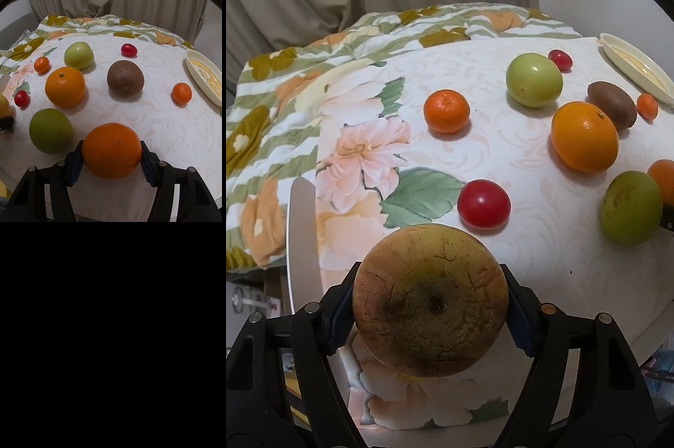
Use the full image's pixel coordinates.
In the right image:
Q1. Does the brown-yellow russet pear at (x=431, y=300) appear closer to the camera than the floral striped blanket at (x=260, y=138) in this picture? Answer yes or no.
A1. Yes

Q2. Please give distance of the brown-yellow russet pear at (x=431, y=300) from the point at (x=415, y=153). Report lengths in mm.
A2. Somewhere around 125 mm.

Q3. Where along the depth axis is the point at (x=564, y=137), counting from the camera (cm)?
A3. That's 12.5 cm.

